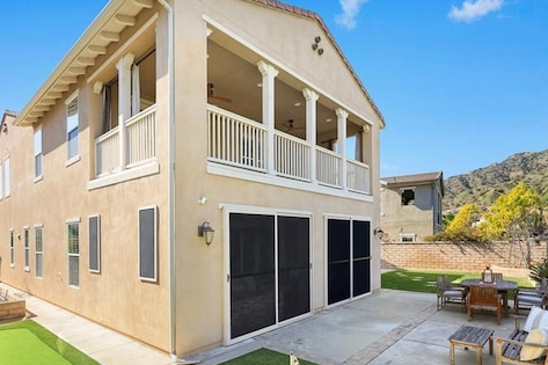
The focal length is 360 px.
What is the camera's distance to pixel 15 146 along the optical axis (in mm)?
15593

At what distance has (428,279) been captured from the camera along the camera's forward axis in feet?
58.9

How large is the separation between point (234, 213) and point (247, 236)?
2.10ft

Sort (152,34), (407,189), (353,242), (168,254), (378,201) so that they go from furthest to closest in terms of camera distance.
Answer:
(407,189) → (378,201) → (353,242) → (152,34) → (168,254)

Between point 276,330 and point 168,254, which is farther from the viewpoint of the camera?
point 276,330

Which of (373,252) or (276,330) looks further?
(373,252)

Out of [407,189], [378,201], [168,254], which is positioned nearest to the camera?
[168,254]

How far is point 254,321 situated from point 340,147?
23.0 feet

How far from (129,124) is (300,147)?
15.4ft

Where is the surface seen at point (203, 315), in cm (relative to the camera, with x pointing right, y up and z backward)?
(-137, -256, -668)

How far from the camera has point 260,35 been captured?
8.92 m

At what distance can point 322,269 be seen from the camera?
10588mm

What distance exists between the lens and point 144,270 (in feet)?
22.9

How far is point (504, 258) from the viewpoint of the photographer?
829 inches

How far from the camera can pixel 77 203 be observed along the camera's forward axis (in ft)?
32.5

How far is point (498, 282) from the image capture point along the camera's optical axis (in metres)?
10.6

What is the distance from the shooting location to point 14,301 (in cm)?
919

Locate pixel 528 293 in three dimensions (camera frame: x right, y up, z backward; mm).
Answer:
(7250, -3218, -10937)

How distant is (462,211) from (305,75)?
26748mm

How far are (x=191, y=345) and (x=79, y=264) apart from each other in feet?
16.8

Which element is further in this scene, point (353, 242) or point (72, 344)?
point (353, 242)

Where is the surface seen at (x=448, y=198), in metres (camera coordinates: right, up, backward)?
(27.89, -2.75, -61.01)

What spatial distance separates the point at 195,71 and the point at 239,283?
4.42 metres
